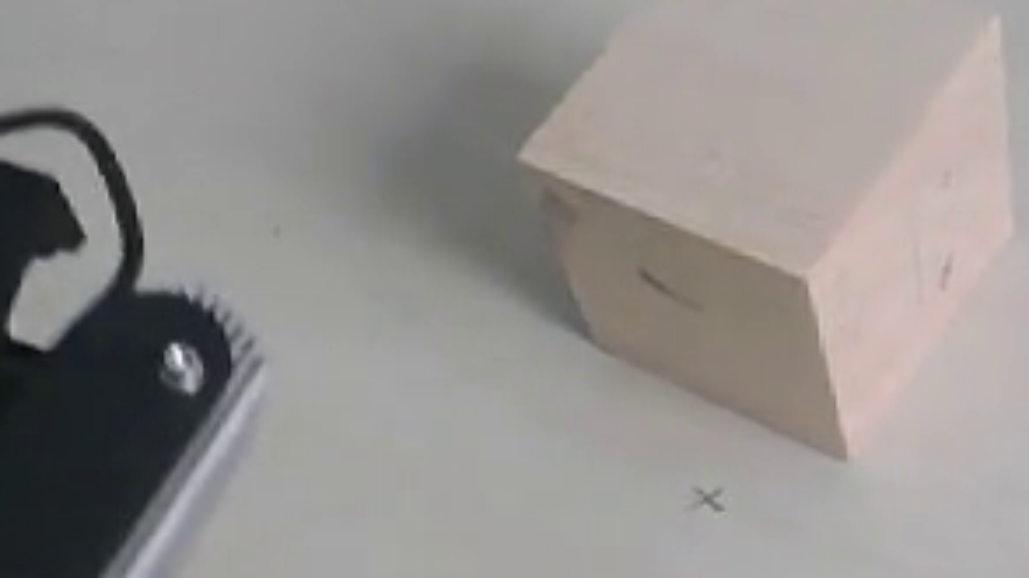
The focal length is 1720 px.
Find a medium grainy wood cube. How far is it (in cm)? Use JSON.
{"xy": [771, 173], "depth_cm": 37.6}
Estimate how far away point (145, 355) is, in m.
0.238
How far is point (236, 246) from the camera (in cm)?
53.0
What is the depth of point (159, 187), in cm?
55.2
